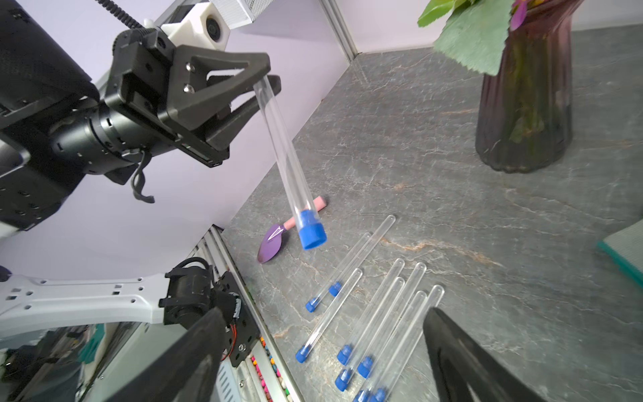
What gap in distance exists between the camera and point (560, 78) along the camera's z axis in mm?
231

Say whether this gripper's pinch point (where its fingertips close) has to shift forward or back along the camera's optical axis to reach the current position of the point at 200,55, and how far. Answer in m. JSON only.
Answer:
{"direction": "forward", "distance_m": 0.069}

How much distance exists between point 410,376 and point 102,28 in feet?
2.525

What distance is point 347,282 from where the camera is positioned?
1.225 ft

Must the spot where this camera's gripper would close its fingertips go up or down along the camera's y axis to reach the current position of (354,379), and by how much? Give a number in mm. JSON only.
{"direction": "down", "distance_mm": 180}

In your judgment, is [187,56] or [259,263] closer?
[187,56]

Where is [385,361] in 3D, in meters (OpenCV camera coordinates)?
(0.081, 0.203, 0.294)

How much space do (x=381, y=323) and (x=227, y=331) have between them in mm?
318

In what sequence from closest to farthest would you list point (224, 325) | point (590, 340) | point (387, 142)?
point (224, 325) → point (590, 340) → point (387, 142)

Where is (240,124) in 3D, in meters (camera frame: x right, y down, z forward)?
(-0.066, -0.053, 0.180)

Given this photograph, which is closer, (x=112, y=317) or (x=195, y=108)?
(x=195, y=108)

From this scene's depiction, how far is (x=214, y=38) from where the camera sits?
0.208 metres

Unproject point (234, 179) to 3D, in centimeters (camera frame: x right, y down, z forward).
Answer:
(-27.4, -4.7, 69.8)

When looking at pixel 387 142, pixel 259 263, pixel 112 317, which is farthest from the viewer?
pixel 259 263

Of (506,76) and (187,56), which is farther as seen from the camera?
(506,76)

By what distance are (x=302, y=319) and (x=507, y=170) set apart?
384mm

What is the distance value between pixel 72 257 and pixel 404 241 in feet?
2.521

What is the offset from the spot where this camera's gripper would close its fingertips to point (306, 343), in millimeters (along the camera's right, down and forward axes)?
(-27, 168, 261)

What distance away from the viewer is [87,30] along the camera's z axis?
0.437m

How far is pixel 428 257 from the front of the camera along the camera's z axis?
0.329m

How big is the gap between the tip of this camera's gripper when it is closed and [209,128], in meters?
0.157

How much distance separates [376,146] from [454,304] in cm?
31.5

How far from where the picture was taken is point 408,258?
0.342 meters

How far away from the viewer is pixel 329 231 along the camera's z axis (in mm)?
450

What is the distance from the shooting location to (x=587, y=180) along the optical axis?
0.273m

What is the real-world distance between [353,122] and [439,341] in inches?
21.68

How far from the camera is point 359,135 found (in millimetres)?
544
